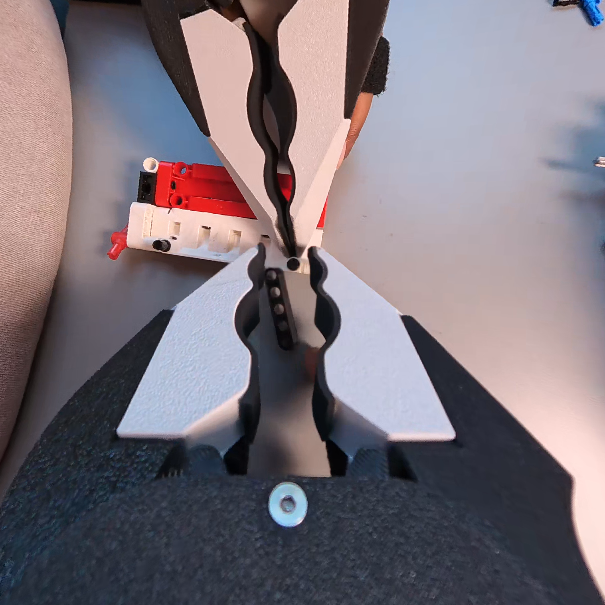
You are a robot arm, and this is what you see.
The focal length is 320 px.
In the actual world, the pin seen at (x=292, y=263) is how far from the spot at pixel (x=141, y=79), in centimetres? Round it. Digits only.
16
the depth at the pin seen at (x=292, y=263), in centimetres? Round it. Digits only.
15
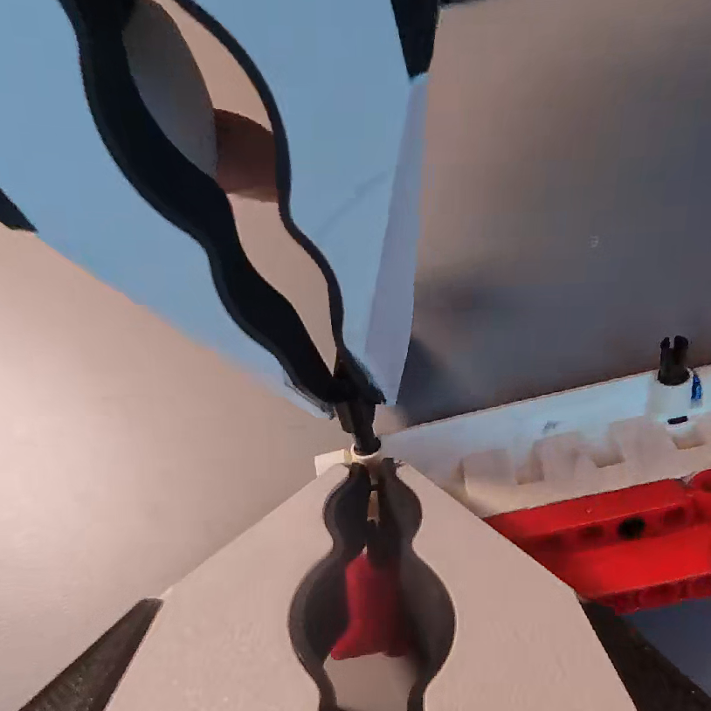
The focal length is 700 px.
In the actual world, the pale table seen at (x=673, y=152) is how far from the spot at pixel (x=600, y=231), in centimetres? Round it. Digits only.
3
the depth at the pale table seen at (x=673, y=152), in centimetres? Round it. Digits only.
19
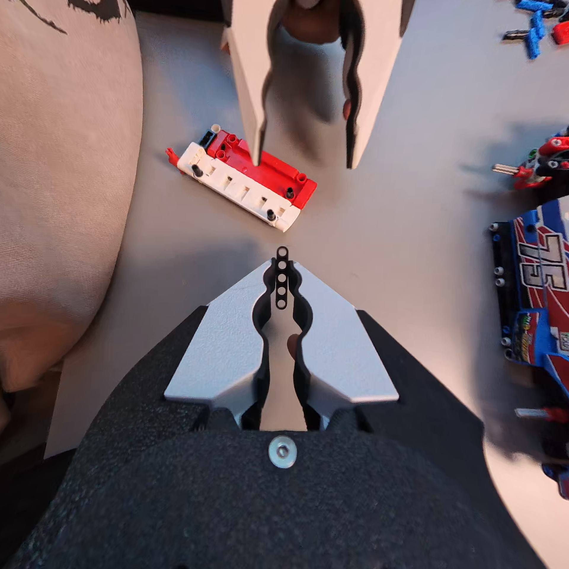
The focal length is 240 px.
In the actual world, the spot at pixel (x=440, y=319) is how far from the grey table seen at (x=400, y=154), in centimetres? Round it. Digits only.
13
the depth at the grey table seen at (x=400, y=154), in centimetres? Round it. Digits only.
19
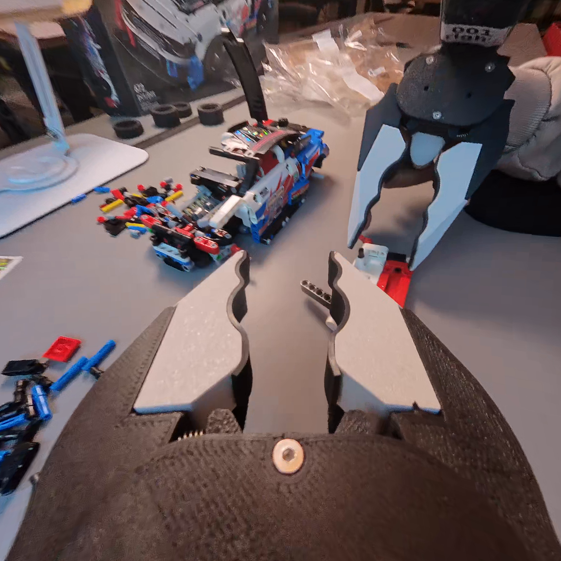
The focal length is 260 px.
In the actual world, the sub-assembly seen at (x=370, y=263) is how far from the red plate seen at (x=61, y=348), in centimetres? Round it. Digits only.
25
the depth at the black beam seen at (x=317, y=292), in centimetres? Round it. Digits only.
21
